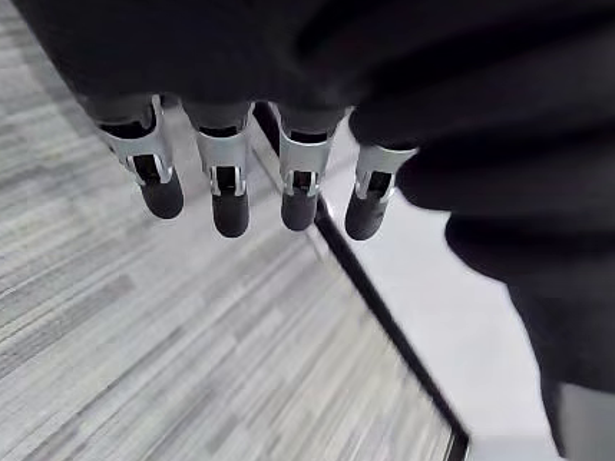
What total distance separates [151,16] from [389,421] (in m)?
1.02

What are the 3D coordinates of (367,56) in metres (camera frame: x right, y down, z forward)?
(0.008, -0.024, 0.064)

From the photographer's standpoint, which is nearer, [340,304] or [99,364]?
[99,364]

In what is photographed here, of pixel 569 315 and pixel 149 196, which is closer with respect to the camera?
pixel 569 315

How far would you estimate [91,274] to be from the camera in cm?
63.2

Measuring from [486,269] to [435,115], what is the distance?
1.16 inches

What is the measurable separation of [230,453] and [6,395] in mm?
329

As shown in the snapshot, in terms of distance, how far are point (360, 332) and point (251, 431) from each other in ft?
1.21

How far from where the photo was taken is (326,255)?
99.5 centimetres

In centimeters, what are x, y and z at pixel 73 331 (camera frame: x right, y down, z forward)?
(-32.2, 14.0, 58.7)

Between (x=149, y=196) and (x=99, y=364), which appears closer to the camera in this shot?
(x=149, y=196)

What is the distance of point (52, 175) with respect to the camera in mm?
651

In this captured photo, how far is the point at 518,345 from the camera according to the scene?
111.8 centimetres

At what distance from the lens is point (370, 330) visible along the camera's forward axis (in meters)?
1.01

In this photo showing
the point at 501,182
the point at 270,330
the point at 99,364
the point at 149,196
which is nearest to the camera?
the point at 501,182

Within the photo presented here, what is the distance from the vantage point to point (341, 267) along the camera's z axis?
3.342 ft

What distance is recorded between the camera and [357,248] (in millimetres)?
1192

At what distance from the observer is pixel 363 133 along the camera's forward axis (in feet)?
0.25

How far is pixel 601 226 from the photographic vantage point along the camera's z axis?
58mm

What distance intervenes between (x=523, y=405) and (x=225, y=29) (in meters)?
1.38

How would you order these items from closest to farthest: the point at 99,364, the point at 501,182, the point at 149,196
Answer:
the point at 501,182 < the point at 149,196 < the point at 99,364

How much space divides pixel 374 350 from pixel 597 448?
3.071 feet

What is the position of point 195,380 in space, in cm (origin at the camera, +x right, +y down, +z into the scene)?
(-18.2, 24.2, 67.6)
